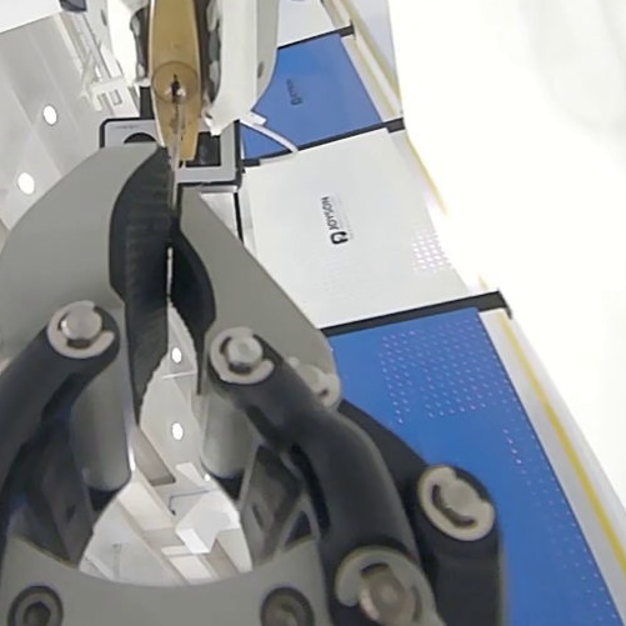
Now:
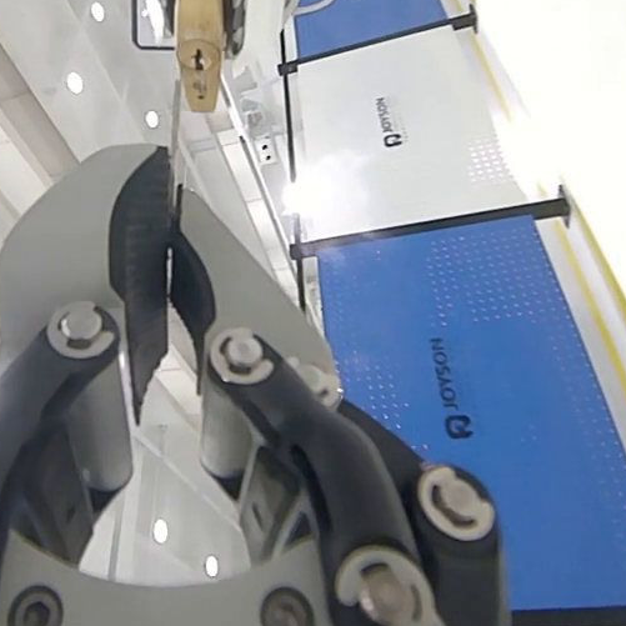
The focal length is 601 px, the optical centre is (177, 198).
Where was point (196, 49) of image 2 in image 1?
moved
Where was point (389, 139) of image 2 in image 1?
[335, 236]
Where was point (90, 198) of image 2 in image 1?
moved
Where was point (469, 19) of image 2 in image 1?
[401, 123]
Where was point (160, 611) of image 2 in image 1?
on the gripper
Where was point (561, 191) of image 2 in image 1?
[501, 283]
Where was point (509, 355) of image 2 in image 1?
[466, 450]
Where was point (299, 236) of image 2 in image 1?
hidden
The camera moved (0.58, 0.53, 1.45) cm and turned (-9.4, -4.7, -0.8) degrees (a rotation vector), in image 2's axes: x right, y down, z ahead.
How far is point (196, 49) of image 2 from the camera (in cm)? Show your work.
In image 1: it moved, so can't triangulate
Depth ≈ 15.2 cm
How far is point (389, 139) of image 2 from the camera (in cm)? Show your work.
In image 1: (335, 236)
Lens distortion: small
Without the rotation = (335, 236) rotated by (9.4, 4.7, 0.8) degrees = (390, 139)
Parallax in x = 390 - 389 = 1 px, too small to triangulate
Depth ≈ 296.2 cm
